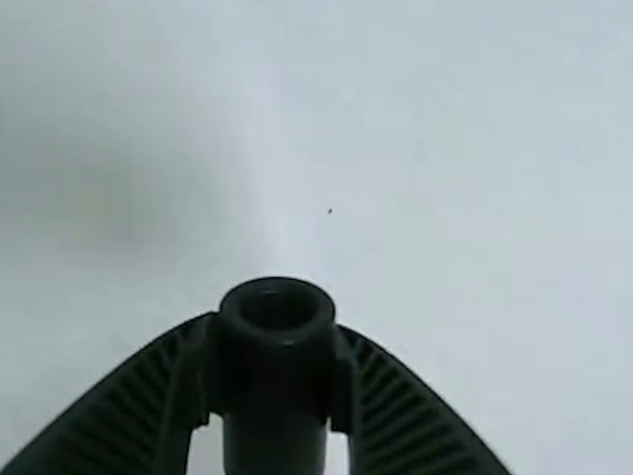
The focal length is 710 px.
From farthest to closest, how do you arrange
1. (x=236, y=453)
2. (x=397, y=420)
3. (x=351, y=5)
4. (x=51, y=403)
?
(x=51, y=403) → (x=351, y=5) → (x=236, y=453) → (x=397, y=420)

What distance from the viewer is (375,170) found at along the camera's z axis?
179 mm

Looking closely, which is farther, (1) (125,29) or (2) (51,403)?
(2) (51,403)

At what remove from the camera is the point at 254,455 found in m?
0.134

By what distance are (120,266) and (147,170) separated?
0.027 meters

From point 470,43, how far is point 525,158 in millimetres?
32

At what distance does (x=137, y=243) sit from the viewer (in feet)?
0.598

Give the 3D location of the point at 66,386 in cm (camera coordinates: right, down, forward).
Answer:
(-6.8, 4.1, 19.3)

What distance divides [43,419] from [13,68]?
0.095m

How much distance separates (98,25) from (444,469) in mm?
129

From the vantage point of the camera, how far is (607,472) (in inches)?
8.03

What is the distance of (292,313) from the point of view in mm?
138

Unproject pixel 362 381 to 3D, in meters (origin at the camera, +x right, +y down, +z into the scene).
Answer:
(0.008, 0.024, 0.117)

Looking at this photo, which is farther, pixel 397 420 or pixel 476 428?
pixel 476 428

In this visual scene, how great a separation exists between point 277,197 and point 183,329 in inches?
2.29

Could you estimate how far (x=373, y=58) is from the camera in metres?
0.171

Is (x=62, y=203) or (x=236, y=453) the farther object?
(x=62, y=203)

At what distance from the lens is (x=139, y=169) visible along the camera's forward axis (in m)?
0.177

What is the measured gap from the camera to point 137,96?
172mm

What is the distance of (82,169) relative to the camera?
177 millimetres

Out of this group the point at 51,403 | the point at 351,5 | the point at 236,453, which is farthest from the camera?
the point at 51,403

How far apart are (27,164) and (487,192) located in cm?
11.6

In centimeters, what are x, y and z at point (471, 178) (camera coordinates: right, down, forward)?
(3.9, -1.5, 18.0)
